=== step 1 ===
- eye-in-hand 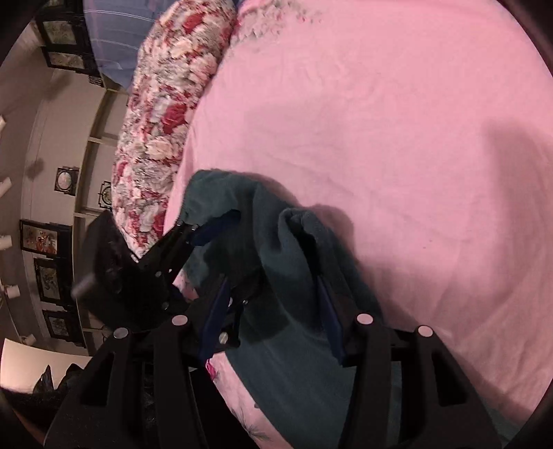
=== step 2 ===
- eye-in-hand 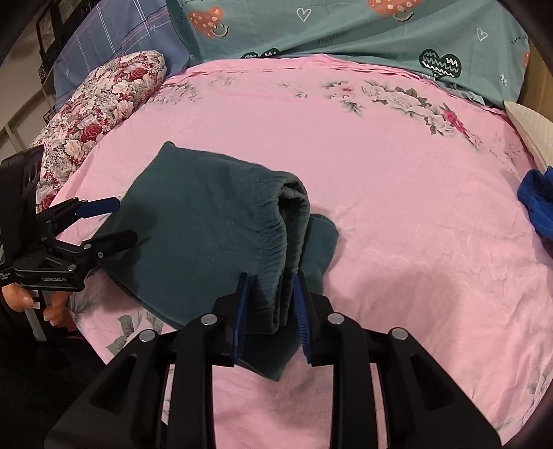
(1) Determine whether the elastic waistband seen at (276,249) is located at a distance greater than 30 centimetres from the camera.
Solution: No.
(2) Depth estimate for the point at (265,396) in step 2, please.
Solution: 10.3 centimetres.
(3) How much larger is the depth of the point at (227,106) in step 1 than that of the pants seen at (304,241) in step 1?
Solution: 17.2 centimetres.
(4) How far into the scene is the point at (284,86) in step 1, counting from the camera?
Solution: 21.1 centimetres.
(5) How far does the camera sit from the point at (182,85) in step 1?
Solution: 37.4 centimetres.
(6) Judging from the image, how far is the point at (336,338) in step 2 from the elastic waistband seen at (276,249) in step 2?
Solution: 6.9 centimetres.
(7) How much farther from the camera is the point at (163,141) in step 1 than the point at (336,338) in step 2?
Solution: 33.8 centimetres.
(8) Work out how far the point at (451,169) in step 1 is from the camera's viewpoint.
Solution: 8.9 centimetres.
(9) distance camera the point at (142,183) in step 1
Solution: 42.0 centimetres.
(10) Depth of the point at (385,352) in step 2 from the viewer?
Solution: 6.0 centimetres.
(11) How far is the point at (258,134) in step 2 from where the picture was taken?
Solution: 28.7 centimetres.
